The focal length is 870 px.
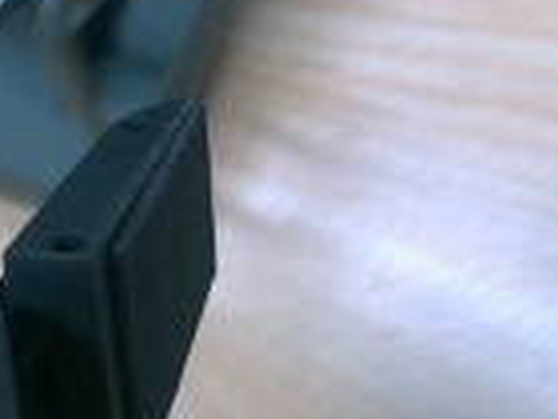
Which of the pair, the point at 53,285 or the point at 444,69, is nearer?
the point at 53,285

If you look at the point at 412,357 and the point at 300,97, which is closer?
the point at 412,357

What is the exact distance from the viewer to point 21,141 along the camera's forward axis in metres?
0.17

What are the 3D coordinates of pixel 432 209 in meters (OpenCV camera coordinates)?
(0.029, 0.000, 0.164)

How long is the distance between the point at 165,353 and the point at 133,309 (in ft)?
0.04

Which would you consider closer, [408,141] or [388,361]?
[388,361]

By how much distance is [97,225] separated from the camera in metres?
0.07

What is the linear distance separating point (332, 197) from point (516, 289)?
0.128 ft

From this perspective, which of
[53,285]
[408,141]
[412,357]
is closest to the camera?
[53,285]

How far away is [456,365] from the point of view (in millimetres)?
149

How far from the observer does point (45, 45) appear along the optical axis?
146 mm

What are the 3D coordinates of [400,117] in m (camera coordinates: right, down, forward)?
(0.025, -0.019, 0.175)

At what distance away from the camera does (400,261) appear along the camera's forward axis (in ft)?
0.52

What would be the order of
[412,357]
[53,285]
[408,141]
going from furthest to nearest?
[408,141] → [412,357] → [53,285]

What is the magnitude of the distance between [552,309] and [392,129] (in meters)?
0.05

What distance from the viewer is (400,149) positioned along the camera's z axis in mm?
171

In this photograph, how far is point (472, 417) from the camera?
144mm

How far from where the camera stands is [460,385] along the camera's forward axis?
147 mm

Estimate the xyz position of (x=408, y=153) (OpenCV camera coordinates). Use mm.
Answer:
(26, -11, 170)

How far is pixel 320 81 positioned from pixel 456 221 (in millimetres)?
43

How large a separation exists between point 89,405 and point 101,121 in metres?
0.10

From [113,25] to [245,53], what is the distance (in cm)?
3.3

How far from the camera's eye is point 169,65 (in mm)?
160
